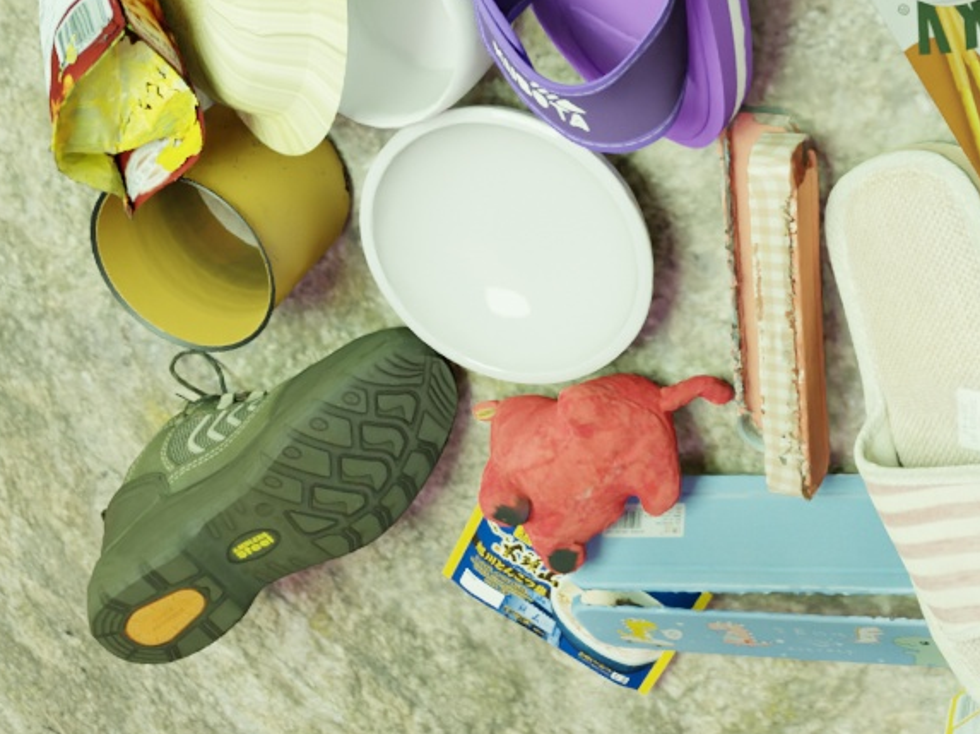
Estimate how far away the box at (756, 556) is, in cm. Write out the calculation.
Edge pixels: (570, 575), (914, 592)
Real span ≈ 17.4 cm
Span in the image = √((914 - 570)² + (592 - 575)²) = 344 px
Focal length ≈ 1570 px
Distance from the camera = focal length · real span / span in the image = 1570 · 17.4 / 344 = 79.4 cm
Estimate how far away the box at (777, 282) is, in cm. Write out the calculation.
Edge pixels: (770, 114), (785, 495)
Real span ≈ 17.6 cm
Span in the image = √((785 - 770)² + (495 - 114)²) = 381 px
Distance from the camera = focal length · real span / span in the image = 1570 · 17.6 / 381 = 72.5 cm
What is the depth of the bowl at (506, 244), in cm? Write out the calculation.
Edge pixels: (360, 241), (651, 241)
Real span ≈ 14.1 cm
Span in the image = 651 - 360 = 291 px
Distance from the camera = focal length · real span / span in the image = 1570 · 14.1 / 291 = 76.1 cm
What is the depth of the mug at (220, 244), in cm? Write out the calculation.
Edge pixels: (328, 139), (165, 337)
Real span ≈ 12.9 cm
Span in the image = √((328 - 165)² + (337 - 139)²) = 256 px
Distance from the camera = focal length · real span / span in the image = 1570 · 12.9 / 256 = 79.1 cm
